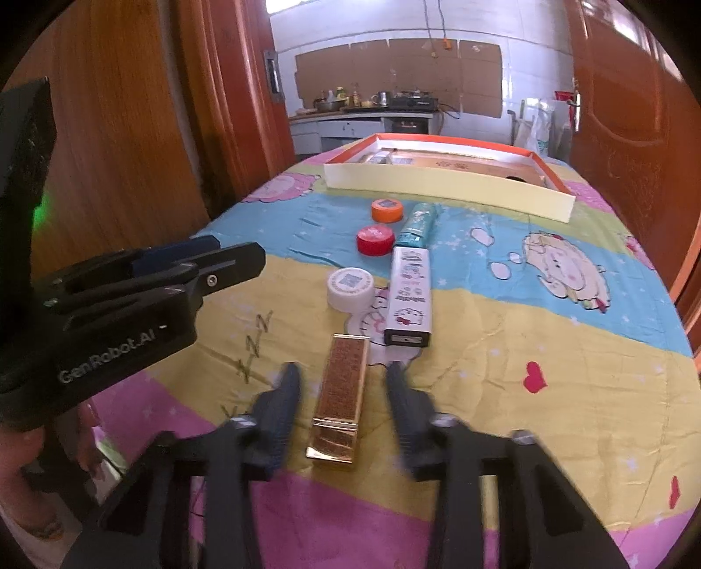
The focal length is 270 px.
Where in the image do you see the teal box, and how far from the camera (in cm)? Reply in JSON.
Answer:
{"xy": [419, 224], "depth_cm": 20.9}

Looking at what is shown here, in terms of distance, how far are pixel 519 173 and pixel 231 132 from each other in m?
0.421

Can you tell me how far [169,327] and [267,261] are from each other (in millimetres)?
148

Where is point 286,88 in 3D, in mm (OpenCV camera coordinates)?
(-574, -2039, 1968)

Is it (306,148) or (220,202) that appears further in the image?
(306,148)

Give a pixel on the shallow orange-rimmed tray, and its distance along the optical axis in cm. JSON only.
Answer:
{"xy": [446, 195], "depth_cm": 26.6}

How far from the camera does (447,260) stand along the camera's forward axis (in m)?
0.184

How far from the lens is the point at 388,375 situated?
0.350 ft

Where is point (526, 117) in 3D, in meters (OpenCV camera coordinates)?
(1.395, -1.407, 1.376)

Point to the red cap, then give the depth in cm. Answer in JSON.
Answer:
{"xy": [375, 240], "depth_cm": 19.4}

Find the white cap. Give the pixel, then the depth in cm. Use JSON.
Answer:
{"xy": [351, 289], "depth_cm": 15.7}

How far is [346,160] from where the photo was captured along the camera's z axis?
34.9 cm

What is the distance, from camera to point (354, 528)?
7.5cm

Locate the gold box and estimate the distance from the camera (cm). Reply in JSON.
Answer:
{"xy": [339, 399], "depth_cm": 10.3}

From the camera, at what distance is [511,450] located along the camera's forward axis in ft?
0.197

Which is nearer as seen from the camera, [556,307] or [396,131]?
[556,307]

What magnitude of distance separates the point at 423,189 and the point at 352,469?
27.3 centimetres

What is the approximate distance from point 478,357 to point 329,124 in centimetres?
201.3

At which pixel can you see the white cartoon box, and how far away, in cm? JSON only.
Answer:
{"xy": [410, 302], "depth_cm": 14.7}

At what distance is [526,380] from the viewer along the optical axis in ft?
0.361

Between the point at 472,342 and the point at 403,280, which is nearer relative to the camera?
the point at 472,342

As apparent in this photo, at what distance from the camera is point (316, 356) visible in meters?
0.138

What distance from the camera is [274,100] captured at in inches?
13.48
